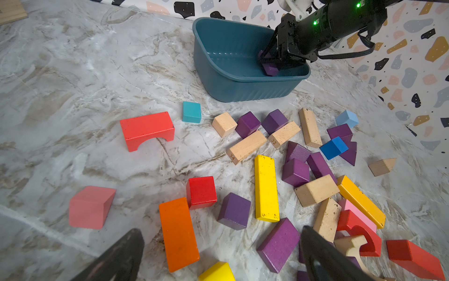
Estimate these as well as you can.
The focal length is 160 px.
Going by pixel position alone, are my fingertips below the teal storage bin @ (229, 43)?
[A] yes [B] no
[A]
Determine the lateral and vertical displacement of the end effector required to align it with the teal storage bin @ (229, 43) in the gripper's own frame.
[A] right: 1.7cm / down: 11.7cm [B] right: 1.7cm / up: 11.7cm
[B]
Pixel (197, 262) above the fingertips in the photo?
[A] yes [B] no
[B]
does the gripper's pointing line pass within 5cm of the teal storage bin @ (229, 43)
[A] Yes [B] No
[B]
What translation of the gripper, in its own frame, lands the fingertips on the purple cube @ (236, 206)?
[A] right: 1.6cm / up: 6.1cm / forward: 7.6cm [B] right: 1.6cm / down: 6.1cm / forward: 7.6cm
[B]
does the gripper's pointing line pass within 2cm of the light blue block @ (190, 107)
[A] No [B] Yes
[A]
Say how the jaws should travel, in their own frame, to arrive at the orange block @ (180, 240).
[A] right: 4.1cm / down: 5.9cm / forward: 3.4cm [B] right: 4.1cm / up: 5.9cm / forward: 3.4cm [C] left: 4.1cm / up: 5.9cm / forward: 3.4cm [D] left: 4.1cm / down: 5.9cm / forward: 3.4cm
[D]
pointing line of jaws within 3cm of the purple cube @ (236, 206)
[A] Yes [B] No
[B]
